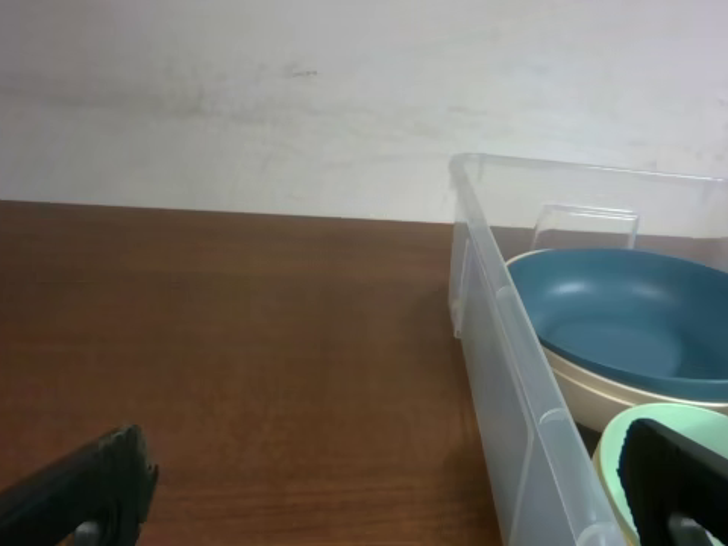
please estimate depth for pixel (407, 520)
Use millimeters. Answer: roughly 268 mm
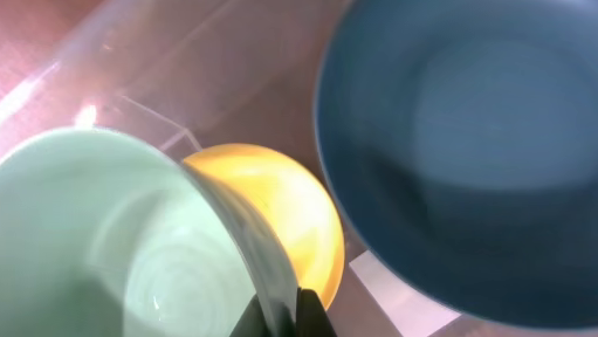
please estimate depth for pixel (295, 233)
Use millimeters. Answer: roughly 208 mm
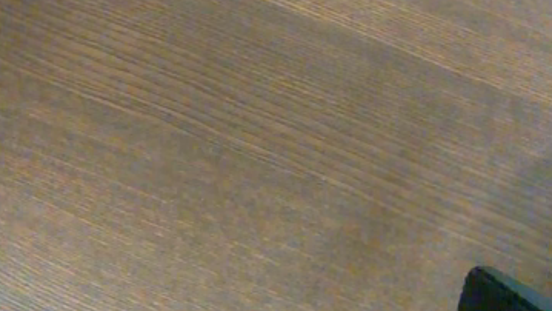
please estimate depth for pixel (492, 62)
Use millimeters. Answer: roughly 345 mm
